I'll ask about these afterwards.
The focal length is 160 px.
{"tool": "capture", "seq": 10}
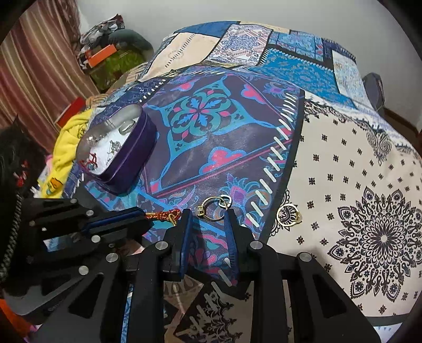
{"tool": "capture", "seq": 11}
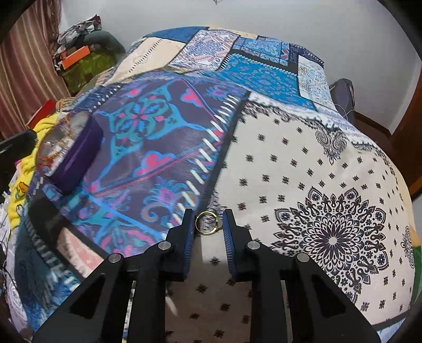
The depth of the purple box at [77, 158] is 12.8 centimetres.
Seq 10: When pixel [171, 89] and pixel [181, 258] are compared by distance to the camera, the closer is pixel [181, 258].
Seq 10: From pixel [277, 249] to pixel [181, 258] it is 7.4 centimetres.
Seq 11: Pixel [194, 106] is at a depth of 16.7 centimetres.
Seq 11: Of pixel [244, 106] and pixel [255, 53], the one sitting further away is pixel [255, 53].
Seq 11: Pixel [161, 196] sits 13.6 centimetres from the camera.
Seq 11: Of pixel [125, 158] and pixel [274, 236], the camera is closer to pixel [274, 236].
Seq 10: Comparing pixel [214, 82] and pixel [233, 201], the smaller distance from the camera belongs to pixel [233, 201].
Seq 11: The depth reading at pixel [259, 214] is 12.5 centimetres.
